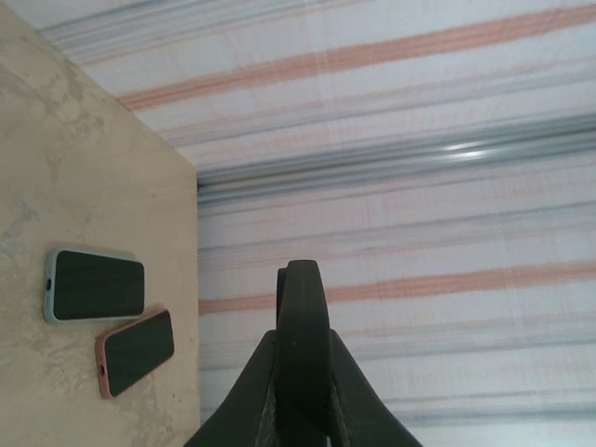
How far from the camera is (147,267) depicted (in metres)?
0.522

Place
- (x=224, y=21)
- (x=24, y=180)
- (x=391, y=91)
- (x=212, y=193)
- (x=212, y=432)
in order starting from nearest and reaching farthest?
(x=212, y=432) < (x=24, y=180) < (x=224, y=21) < (x=391, y=91) < (x=212, y=193)

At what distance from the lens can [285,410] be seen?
2.83 inches

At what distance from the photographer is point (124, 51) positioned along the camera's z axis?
0.416 metres

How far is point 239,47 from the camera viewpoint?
16.90 inches

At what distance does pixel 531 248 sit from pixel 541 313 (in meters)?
0.116

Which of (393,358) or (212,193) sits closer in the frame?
(393,358)

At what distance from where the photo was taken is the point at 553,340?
0.620 meters

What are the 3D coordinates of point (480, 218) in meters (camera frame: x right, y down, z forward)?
(0.354, -0.005, 0.688)

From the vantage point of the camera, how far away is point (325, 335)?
7.6 centimetres

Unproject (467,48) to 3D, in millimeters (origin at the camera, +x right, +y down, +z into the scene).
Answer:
(221, -220, 459)

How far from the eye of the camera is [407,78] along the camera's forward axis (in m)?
0.510

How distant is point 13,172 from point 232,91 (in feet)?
0.926

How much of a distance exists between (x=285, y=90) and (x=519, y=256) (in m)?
0.514

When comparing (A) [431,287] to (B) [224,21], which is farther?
(A) [431,287]

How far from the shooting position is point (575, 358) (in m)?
0.608

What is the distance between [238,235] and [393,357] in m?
0.382

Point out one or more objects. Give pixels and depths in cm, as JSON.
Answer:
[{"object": "pale case", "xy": [94, 284], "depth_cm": 40.1}, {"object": "salmon case", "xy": [137, 349], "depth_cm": 45.8}]
